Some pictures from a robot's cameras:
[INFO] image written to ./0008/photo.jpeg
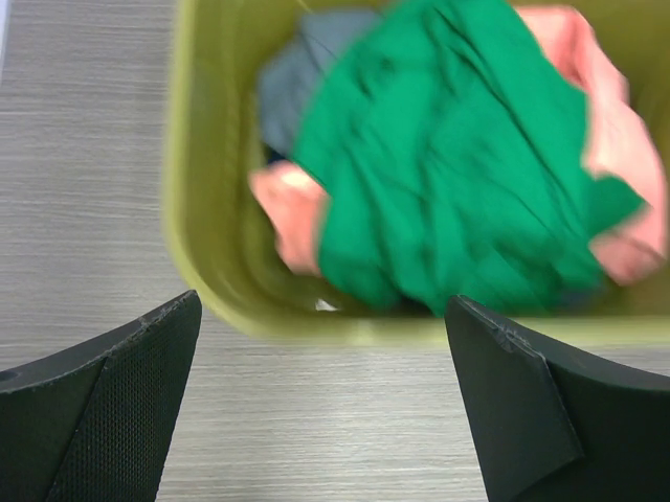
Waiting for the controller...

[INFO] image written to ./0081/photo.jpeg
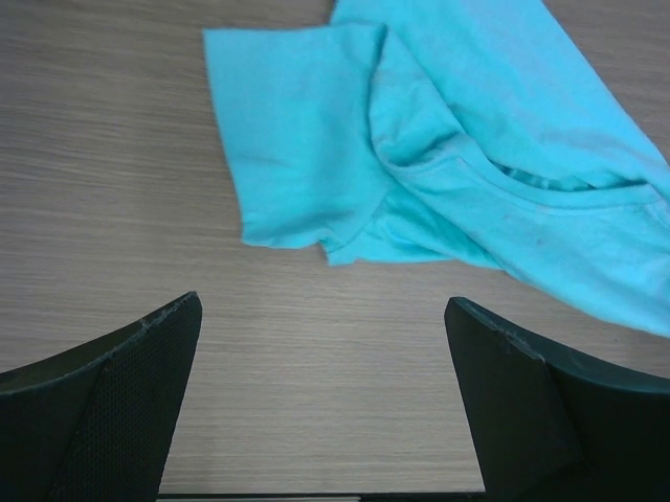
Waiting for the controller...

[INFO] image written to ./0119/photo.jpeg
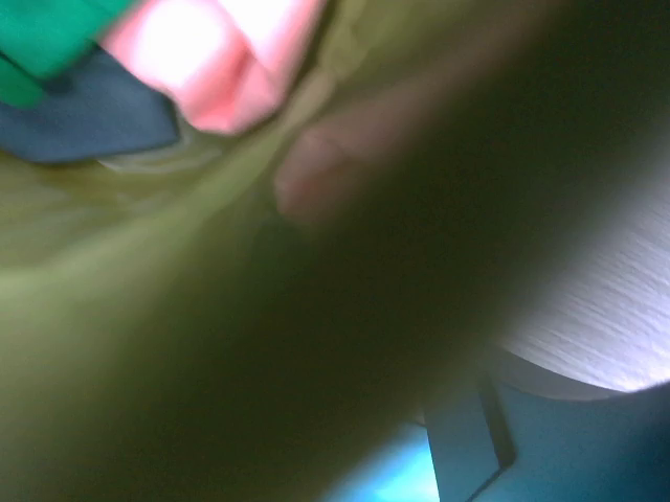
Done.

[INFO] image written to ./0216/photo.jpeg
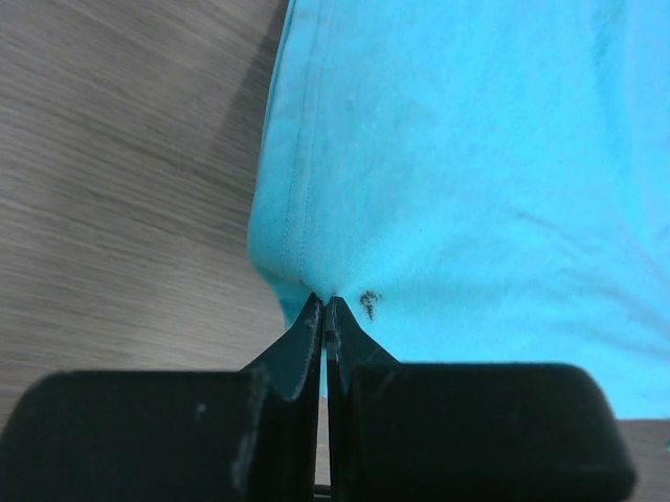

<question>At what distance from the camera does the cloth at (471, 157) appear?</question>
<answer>approx. 23.2 centimeters</answer>
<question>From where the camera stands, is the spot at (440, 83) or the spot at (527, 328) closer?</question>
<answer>the spot at (440, 83)</answer>
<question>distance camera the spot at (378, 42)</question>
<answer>approx. 20.2 centimeters</answer>
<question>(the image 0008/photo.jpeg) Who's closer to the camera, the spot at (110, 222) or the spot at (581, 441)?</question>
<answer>the spot at (581, 441)</answer>
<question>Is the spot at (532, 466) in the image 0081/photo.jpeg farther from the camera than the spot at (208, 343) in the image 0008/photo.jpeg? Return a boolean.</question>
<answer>false</answer>
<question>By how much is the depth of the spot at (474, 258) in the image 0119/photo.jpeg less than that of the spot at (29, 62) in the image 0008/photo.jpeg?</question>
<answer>22.4 centimeters</answer>
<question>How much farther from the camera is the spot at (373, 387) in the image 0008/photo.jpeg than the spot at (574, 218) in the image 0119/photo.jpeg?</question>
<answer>18.5 centimeters</answer>
